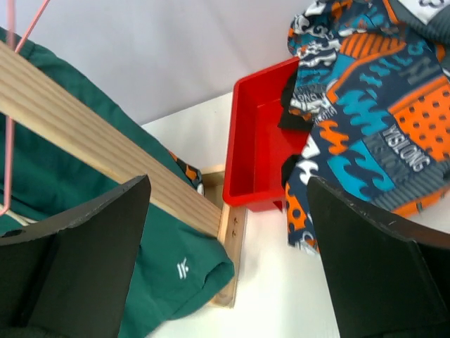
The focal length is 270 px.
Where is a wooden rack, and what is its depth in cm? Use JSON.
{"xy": [33, 100], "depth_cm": 22.2}
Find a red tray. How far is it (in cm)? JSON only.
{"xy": [260, 147], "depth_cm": 56.0}
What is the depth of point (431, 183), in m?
0.269
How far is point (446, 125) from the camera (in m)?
0.286
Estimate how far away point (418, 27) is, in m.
0.344
